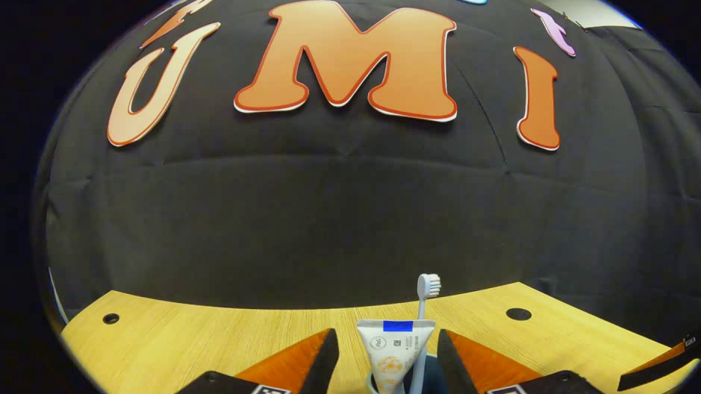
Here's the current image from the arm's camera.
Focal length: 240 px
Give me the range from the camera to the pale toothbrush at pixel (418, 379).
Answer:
Roughly 0.124 m.
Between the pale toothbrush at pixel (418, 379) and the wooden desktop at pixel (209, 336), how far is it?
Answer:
Estimated: 0.382 m.
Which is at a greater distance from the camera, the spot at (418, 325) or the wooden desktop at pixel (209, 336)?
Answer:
The wooden desktop at pixel (209, 336).
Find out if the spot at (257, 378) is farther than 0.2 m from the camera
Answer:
no
